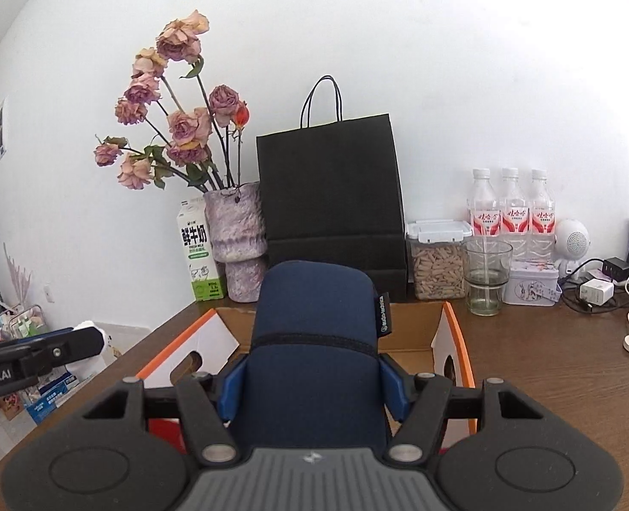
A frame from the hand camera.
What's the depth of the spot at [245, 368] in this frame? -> Roughly 0.121 m.
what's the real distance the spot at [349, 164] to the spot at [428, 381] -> Around 0.468 m.
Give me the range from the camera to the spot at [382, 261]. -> Roughly 0.535 m.
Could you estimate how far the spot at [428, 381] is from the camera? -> I'd say 0.087 m.
